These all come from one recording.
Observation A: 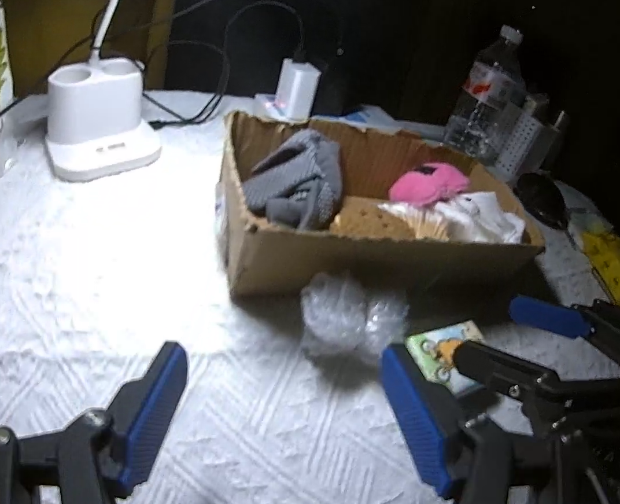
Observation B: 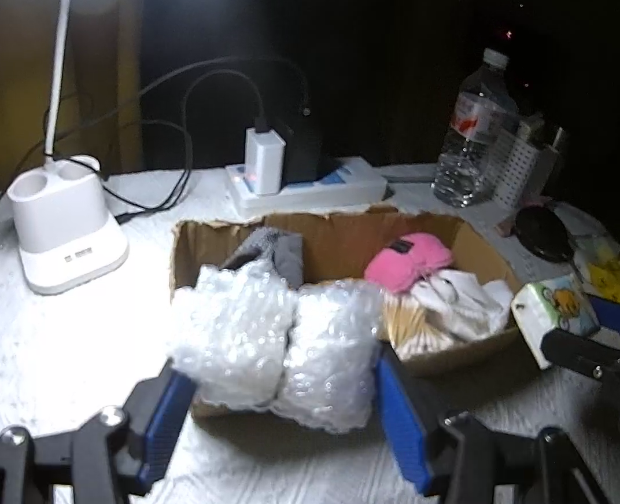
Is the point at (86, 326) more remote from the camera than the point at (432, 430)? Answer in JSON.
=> {"value": true}
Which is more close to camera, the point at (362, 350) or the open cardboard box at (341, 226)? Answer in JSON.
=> {"value": "point at (362, 350)"}
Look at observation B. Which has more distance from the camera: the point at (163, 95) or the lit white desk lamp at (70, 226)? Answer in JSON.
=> {"value": "point at (163, 95)"}
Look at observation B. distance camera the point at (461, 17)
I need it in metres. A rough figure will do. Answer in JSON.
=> {"value_m": 0.68}
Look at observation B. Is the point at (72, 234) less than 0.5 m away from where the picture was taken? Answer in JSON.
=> {"value": true}
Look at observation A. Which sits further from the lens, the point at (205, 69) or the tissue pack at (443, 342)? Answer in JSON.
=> {"value": "point at (205, 69)"}
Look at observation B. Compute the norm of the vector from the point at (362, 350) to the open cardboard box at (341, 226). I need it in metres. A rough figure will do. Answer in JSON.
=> {"value_m": 0.18}
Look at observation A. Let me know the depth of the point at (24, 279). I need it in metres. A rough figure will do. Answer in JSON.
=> {"value_m": 0.16}
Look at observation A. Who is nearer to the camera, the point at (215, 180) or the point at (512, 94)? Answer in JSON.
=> {"value": "point at (215, 180)"}
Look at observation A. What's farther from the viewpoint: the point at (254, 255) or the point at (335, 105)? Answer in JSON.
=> {"value": "point at (335, 105)"}
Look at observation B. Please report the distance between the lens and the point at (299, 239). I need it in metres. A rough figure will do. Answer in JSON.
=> {"value_m": 0.26}
